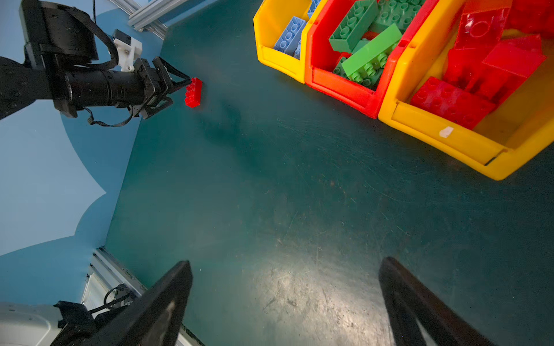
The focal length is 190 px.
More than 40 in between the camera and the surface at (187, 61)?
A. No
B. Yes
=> A
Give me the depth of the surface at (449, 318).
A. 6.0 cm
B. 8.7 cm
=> A
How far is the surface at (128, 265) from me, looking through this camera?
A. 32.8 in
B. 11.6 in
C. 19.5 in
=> C
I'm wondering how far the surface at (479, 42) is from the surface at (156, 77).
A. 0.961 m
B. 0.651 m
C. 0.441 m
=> C
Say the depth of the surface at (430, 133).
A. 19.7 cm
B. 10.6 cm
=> A
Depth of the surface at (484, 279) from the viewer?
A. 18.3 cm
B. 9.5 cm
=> A
